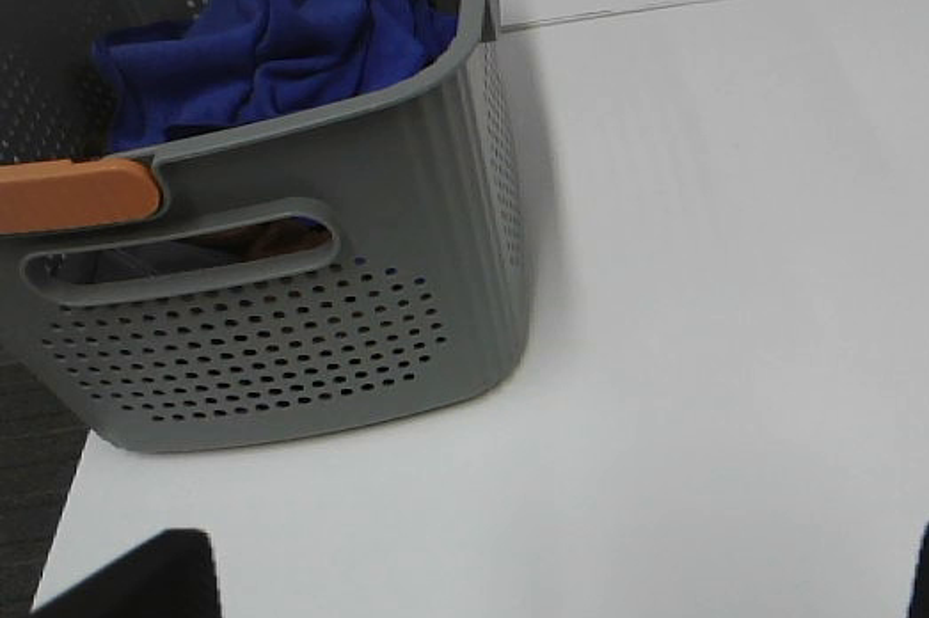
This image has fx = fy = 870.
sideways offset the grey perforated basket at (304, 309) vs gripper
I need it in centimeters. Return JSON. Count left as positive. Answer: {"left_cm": 10.7}
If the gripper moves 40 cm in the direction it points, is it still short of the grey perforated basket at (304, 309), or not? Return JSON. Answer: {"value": false}
